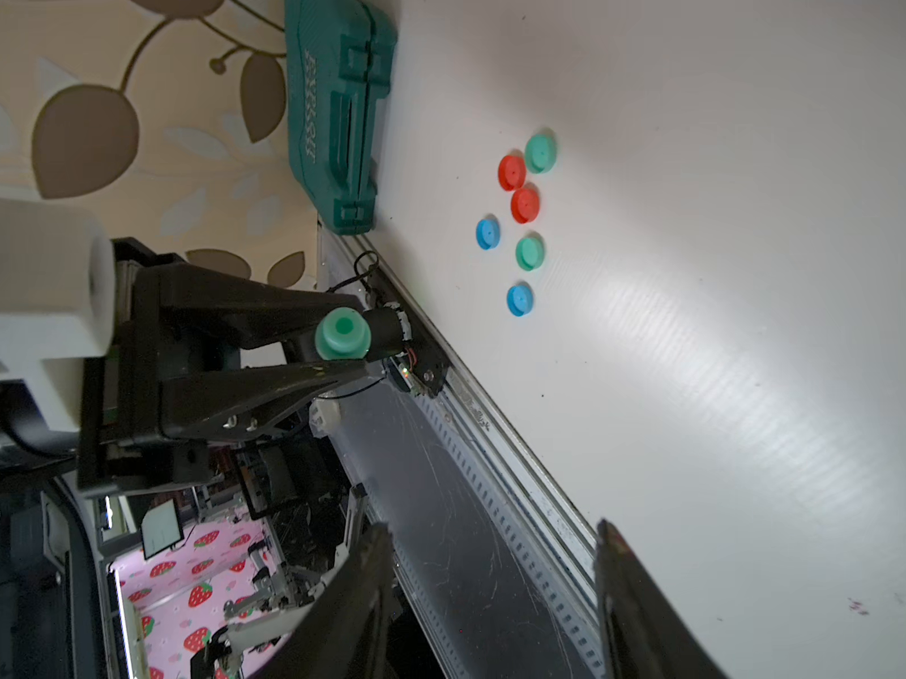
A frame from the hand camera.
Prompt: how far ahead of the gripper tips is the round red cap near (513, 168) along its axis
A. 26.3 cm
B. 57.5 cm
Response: A

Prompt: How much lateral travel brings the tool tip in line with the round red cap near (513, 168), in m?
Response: Right 0.015 m

